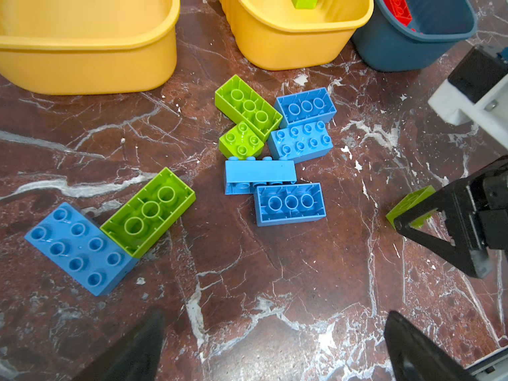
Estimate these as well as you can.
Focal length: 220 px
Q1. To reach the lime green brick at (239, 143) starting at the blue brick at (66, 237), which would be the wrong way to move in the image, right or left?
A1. Left

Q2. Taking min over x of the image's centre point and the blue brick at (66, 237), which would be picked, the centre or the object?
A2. The object

